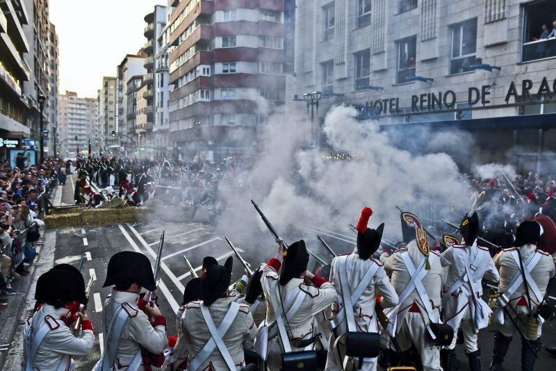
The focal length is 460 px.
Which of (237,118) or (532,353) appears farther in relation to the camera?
(237,118)

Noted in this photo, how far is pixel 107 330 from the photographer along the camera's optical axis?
11.6 feet

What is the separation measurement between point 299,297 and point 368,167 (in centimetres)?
993

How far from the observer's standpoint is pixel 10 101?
37.8m

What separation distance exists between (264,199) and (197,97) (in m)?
32.3

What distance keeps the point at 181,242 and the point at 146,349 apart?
9.68 metres

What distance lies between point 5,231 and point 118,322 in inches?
269

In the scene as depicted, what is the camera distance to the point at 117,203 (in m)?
16.7

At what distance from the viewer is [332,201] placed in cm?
1426

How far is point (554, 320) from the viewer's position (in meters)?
7.46

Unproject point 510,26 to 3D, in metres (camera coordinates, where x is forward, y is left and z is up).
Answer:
(15.34, -7.78, 5.31)

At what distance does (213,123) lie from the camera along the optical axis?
1667 inches

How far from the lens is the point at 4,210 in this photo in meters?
10.0

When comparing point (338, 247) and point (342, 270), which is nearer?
point (342, 270)

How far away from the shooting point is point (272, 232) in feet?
18.1

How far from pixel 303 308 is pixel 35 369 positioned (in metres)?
2.12

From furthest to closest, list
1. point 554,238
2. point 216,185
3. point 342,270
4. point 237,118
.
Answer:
point 237,118, point 216,185, point 554,238, point 342,270

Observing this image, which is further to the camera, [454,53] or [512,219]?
[454,53]

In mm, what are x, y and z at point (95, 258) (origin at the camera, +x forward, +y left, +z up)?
(11430, 4551, -1829)

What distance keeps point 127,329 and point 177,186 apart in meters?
17.3

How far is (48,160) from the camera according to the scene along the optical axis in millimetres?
40844

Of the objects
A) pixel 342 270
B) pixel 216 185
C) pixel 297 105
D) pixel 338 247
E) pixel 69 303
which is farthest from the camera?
pixel 297 105

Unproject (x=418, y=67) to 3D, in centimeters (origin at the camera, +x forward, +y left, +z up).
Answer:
(1878, -574, 483)
